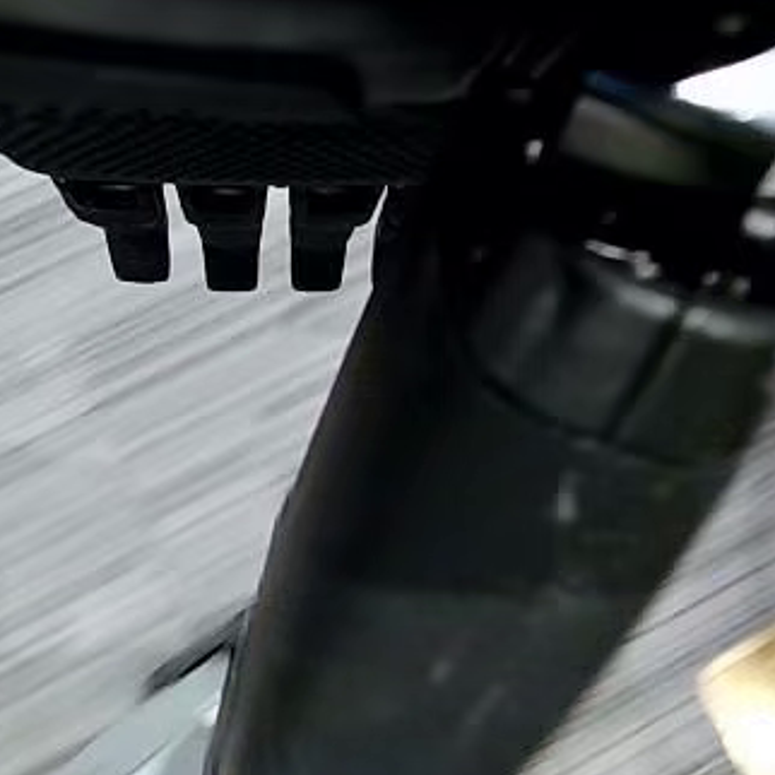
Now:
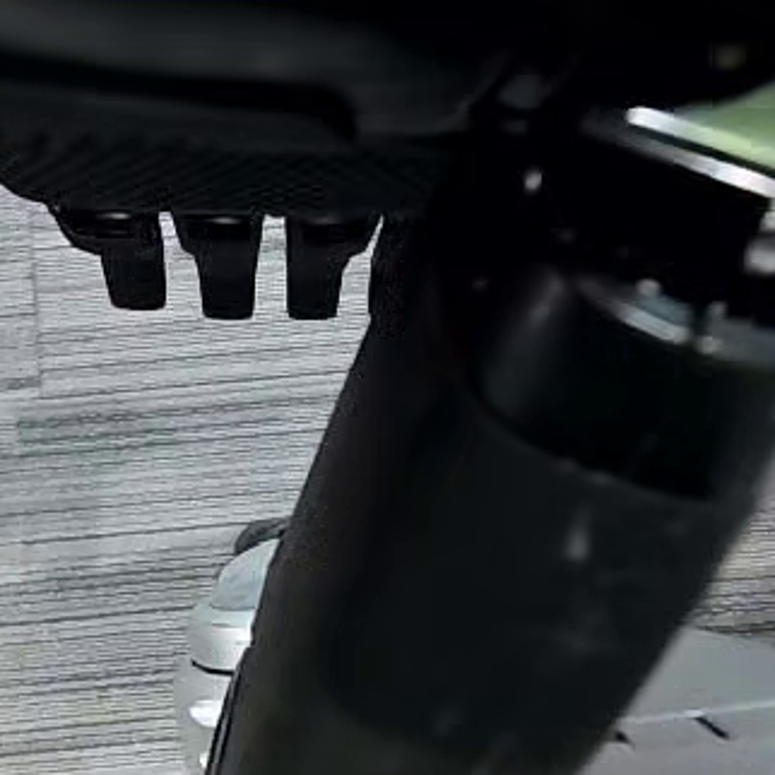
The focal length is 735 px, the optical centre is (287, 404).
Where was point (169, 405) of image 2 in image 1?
hidden
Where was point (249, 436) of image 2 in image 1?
hidden
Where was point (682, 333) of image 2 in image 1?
on the gripper
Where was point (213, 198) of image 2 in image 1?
on the gripper
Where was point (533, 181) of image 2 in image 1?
on the gripper
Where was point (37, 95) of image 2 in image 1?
on the gripper
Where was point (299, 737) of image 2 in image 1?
on the gripper
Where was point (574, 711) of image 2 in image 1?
on the gripper
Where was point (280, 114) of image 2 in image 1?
on the gripper
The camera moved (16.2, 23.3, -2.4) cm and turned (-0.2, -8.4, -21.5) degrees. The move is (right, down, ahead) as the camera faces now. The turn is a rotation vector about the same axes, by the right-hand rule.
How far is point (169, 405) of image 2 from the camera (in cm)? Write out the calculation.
Match in image 1: hidden, so can't triangulate
Depth by eye ≈ 61.2 cm
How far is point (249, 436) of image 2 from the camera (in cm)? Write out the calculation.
Match in image 1: hidden, so can't triangulate
Depth by eye ≈ 60.7 cm
